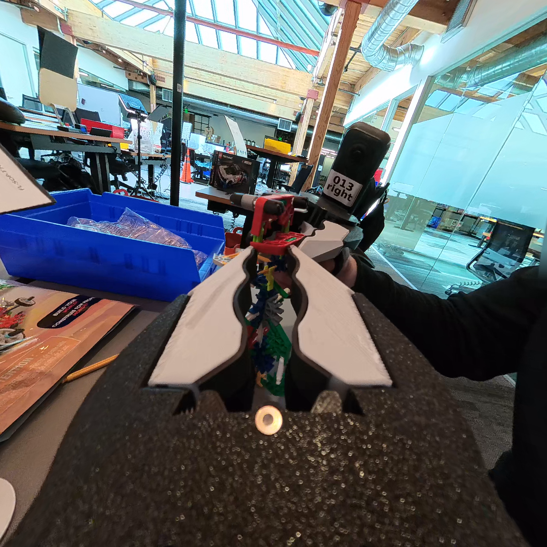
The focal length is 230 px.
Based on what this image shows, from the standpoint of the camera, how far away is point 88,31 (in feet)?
15.992

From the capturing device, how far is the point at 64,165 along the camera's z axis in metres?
2.401

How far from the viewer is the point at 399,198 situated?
3.476 metres

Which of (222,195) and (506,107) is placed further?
(506,107)

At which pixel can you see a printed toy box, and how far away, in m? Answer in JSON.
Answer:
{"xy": [44, 334], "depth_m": 0.250}

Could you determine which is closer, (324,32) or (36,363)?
(36,363)

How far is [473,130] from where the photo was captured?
7.470 feet

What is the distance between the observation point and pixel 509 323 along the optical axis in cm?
30.9

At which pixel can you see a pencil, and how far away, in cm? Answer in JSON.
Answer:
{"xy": [89, 368], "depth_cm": 23.5}

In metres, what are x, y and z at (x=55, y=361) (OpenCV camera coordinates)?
(-0.212, 0.085, 0.223)

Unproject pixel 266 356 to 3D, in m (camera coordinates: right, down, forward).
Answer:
(-0.005, 0.068, 0.187)

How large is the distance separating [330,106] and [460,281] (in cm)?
306.0

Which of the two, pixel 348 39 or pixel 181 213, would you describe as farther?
pixel 348 39

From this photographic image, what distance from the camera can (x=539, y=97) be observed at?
1728 mm

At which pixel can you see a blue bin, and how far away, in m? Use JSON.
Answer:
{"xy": [103, 257], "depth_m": 0.321}

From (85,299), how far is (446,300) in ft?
1.771

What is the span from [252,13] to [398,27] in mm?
2851

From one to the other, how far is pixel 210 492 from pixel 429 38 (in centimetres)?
537.4

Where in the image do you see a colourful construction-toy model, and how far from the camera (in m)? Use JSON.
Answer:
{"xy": [271, 313], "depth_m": 0.175}

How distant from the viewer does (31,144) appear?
1.553 metres

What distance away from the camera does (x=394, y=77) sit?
13.782 ft
